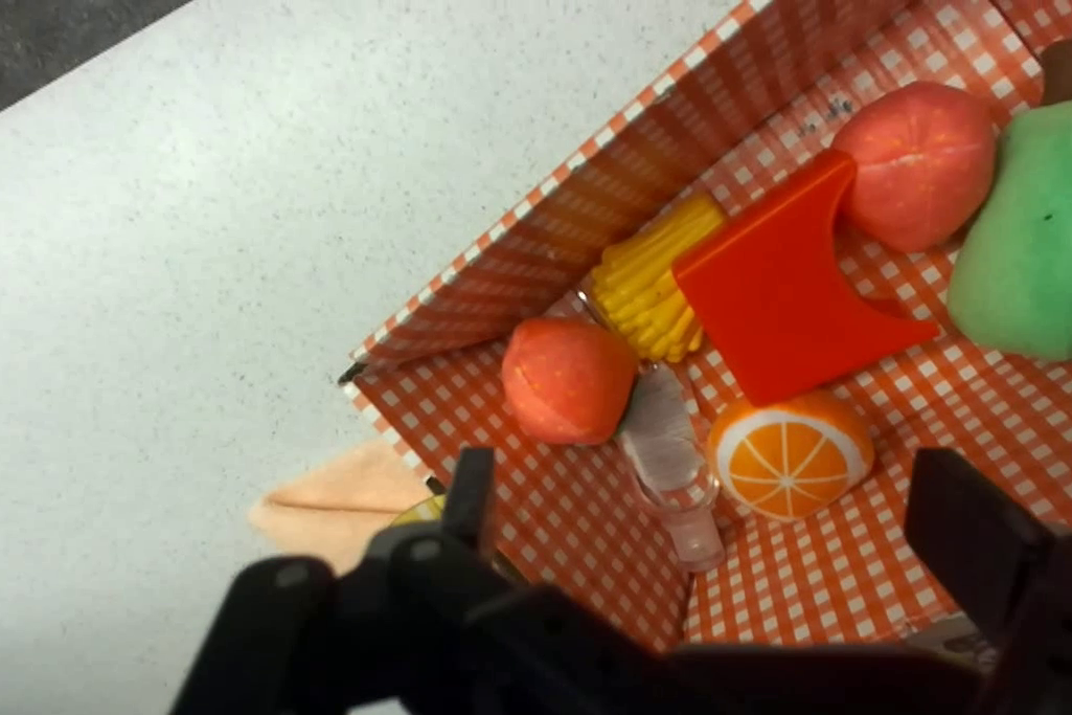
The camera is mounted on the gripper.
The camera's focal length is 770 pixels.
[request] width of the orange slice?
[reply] The real width of the orange slice is roughly 0.059 metres.
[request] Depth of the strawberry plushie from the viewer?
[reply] The z-distance from the camera to the strawberry plushie is 0.270 metres.
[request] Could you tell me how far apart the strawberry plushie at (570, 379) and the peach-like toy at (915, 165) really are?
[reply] The distance of the strawberry plushie from the peach-like toy is about 0.128 metres.
